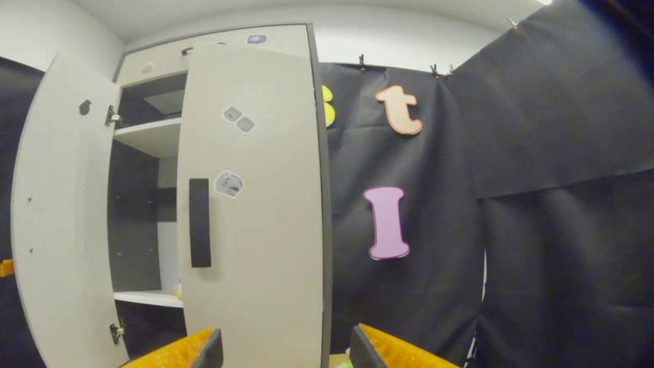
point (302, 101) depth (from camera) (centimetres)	52.9
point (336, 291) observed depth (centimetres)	97.6
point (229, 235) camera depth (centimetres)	41.5
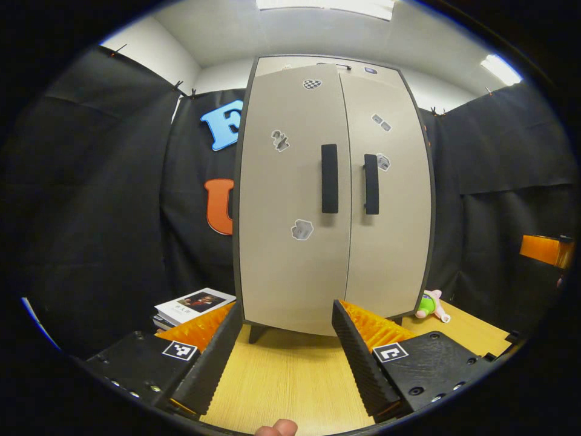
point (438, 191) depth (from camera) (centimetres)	83.3
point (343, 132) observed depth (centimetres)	34.0
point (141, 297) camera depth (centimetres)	64.3
